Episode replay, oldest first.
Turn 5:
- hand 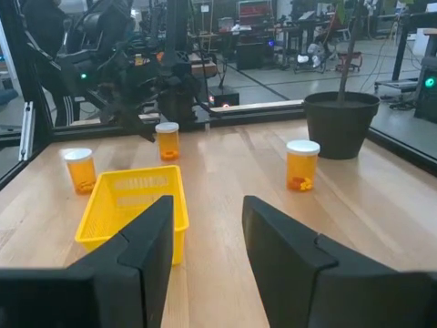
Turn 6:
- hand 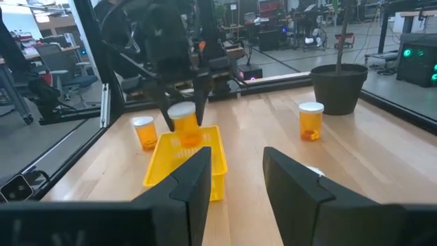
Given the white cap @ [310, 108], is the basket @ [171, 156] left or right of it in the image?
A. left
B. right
A
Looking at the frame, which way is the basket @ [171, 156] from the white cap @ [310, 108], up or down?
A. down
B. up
A
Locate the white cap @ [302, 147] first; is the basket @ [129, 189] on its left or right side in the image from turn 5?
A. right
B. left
B
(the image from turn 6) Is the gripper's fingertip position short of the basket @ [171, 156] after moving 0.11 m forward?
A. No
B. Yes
B
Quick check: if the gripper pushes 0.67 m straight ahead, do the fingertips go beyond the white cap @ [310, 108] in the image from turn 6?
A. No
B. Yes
B
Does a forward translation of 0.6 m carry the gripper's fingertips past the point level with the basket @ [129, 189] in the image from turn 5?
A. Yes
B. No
A
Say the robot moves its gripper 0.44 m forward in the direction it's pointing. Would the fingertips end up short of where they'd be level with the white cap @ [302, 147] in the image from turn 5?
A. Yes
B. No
B
